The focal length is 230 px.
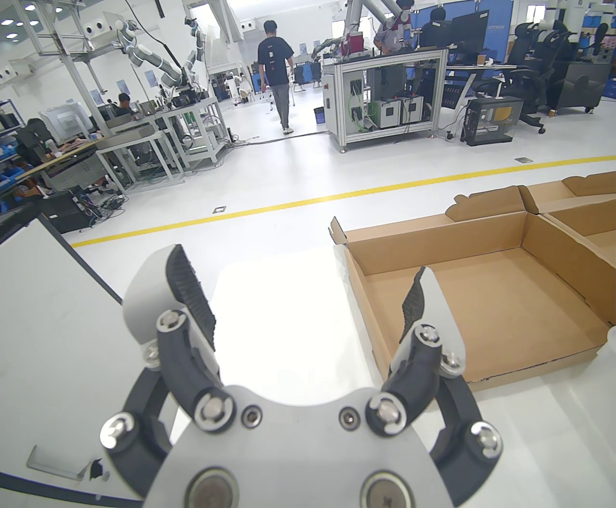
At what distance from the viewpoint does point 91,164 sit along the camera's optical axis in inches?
118.13

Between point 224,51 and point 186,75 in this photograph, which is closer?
point 186,75

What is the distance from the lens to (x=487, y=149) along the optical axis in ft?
7.49

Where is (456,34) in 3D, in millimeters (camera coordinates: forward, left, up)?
(2108, -1579, 2251)

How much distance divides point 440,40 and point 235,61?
527.3 cm

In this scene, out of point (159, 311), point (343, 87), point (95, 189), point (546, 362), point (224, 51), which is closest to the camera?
point (159, 311)

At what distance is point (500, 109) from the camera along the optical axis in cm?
224.4

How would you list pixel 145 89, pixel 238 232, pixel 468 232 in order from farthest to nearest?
pixel 145 89 → pixel 238 232 → pixel 468 232

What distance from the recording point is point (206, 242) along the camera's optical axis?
1902 mm

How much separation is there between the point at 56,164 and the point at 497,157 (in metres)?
5.07

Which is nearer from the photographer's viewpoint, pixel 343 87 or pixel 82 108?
pixel 343 87

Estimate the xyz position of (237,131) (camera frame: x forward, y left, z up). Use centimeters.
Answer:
(460.8, 128.6, 254.9)

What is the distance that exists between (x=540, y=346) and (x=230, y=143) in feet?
14.43

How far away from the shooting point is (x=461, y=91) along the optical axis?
2.43 m

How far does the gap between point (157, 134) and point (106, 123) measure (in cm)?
97.0

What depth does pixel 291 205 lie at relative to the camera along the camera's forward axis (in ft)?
6.92

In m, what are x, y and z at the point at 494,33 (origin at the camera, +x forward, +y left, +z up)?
(3.564, -3.439, 3.957)

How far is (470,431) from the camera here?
61 mm

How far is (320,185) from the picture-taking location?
2.31m

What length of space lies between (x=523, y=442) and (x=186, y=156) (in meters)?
3.99

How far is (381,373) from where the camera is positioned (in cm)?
26.7

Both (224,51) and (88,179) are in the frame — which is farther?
(224,51)

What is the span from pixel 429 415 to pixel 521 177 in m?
2.49
